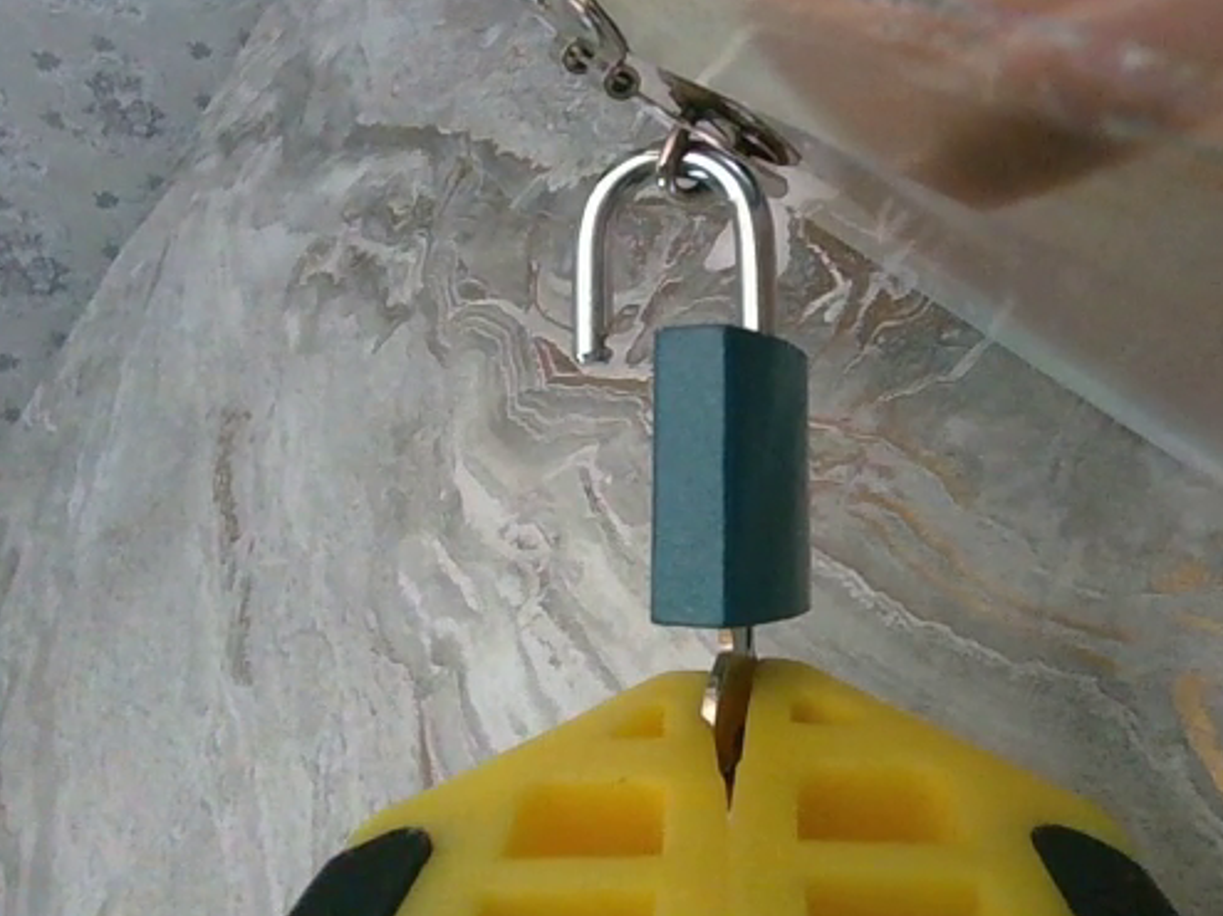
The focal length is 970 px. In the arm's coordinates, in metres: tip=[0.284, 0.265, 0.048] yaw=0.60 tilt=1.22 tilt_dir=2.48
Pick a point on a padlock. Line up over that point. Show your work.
Padlock: pixel (729, 471)
Going straight down, the gripper lands at: (910, 785)
Gap right in the picture ≈ 0.017 m (measured parallel to the ground, though from here the point appears left of the landing spot)
Gap up in the picture ≈ 0.011 m
Picture right, in the arm's axes = (cos(yaw), sin(yaw)) = (cos(0.60), sin(0.60)) = (0.825, 0.565)
Picture up, in the arm's axes = (-sin(yaw), cos(yaw)) = (-0.565, 0.825)
Move = gap right × picture right + gap up × picture up = 0.017 × (0.825, 0.565) + 0.011 × (-0.565, 0.825) = (0.008, 0.019) m
New position = tip + move = (0.284, 0.265) + (0.008, 0.019) = (0.292, 0.284) m
Length of the move = √(0.008² + 0.019²) = 0.021 m
Lined up before moving (within 0.02 m)? 0.021 ≥ 0.02, so no
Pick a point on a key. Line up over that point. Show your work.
Key: pixel (719, 711)
Going straight down, the gripper lands at: (910, 785)
Gap right in the picture ≈ 0.007 m (measured parallel to the ground, though from here the point appears left of the landing spot)
Gap up in the picture ≈ -0.004 m
Picture right, in the arm's axes = (cos(yaw), sin(yaw)) = (cos(0.60), sin(0.60)) = (0.825, 0.565)
Picture up, in the arm's axes = (-sin(yaw), cos(yaw)) = (-0.565, 0.825)
Move = gap right × picture right + gap up × picture up = 0.007 × (0.825, 0.565) + (-0.004) × (-0.565, 0.825) = (0.008, 0.001) m
New position = tip + move = (0.284, 0.265) + (0.008, 0.001) = (0.292, 0.266) m
Length of the move = √(0.008² + 0.001²) = 0.008 m
Lined up before moving (within 0.02 m)? 0.008 < 0.02, so yes
